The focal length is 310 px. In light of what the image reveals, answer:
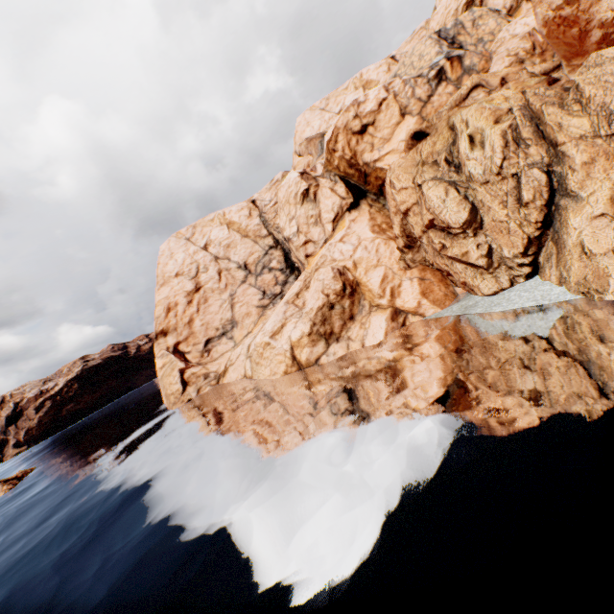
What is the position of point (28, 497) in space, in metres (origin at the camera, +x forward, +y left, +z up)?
(35.84, 32.54, -22.23)

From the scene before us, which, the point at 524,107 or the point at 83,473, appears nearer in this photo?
the point at 524,107

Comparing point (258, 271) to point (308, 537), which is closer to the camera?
point (308, 537)

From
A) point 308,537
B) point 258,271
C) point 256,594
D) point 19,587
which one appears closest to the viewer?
point 256,594

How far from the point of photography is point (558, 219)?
20.0 meters

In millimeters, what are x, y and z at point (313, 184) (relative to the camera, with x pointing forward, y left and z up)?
(43875, -891, 17481)

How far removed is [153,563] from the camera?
14.5m

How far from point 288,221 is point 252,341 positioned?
19053 mm

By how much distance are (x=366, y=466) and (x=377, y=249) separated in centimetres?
2487

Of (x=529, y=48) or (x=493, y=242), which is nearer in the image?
(x=493, y=242)

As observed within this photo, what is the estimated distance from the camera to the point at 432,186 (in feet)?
79.0

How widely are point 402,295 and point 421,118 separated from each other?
22.4 m

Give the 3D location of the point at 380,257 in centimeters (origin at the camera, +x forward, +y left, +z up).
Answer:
(3338, -798, 537)

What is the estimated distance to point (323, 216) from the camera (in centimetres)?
4266

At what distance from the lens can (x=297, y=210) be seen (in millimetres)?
45312

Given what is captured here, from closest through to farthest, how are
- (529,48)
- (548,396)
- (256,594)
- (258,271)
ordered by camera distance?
(256,594), (548,396), (529,48), (258,271)

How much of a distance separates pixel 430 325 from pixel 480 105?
17.8m

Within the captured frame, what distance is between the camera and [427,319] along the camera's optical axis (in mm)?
28141

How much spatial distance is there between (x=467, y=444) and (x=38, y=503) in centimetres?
4227

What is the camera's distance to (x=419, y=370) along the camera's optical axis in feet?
64.8

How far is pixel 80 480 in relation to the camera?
3266 centimetres

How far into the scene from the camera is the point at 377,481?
41.7ft

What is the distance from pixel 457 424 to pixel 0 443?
111m
